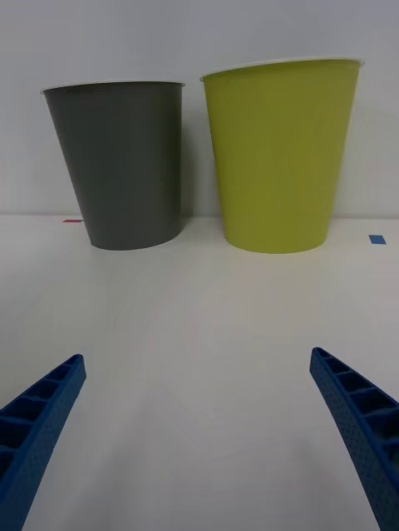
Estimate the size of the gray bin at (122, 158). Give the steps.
Physical size ~ 22.8 cm
Edge pixels: (112, 82), (118, 249)
Size in pixels = sqrt((118 - 112)**2 + (249 - 82)**2) = 167 px
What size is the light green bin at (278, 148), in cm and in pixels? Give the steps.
Physical size ~ 23.5 cm
Edge pixels: (280, 62), (308, 249)
Size in pixels = sqrt((308 - 280)**2 + (249 - 62)**2) = 189 px
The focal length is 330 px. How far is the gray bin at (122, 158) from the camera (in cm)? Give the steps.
Distance from the camera = focal length * physical size / size in pixels = 330 * 22.8 / 167 = 45.1 cm
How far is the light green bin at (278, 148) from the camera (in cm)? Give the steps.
Distance from the camera = focal length * physical size / size in pixels = 330 * 23.5 / 189 = 41.0 cm
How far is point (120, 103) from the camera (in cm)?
40.4
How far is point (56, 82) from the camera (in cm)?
58.7
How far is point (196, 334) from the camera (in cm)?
29.8
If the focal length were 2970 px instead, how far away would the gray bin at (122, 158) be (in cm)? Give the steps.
Distance from the camera = focal length * physical size / size in pixels = 2970 * 22.8 / 167 = 405.5 cm
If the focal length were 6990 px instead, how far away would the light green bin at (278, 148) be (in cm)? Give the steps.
Distance from the camera = focal length * physical size / size in pixels = 6990 * 23.5 / 189 = 869.1 cm
